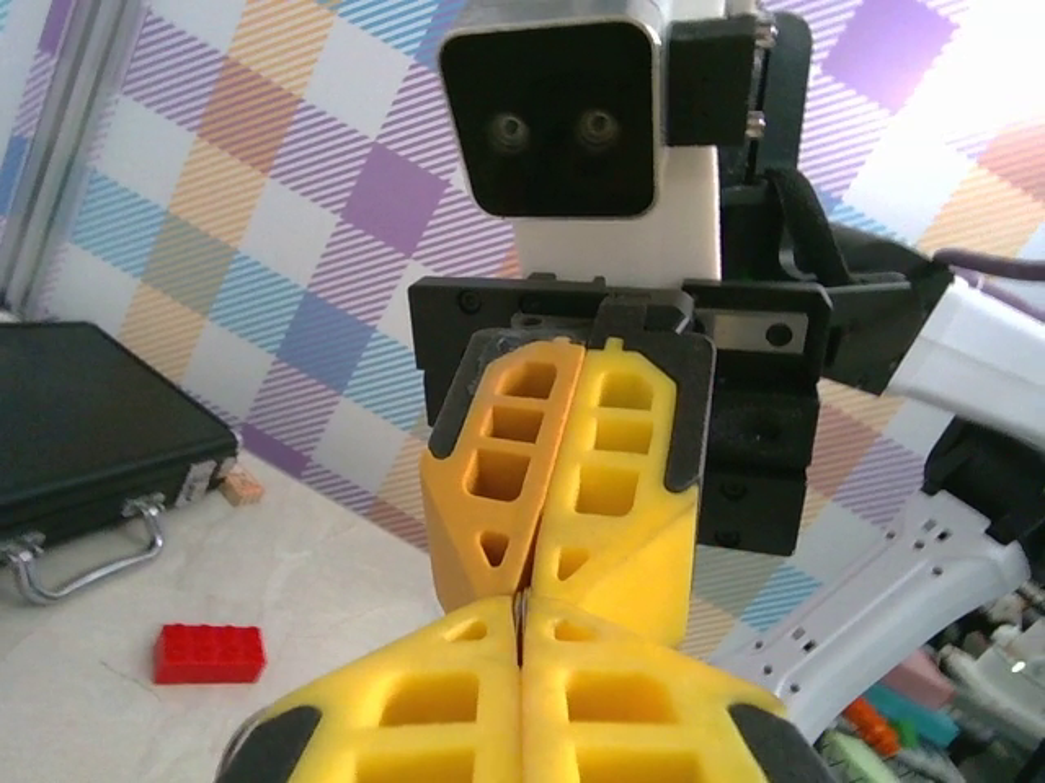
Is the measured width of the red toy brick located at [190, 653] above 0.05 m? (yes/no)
No.
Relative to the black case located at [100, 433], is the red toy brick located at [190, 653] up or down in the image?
Down.
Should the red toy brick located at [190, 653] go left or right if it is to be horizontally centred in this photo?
Right.
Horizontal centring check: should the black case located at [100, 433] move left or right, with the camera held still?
Right.
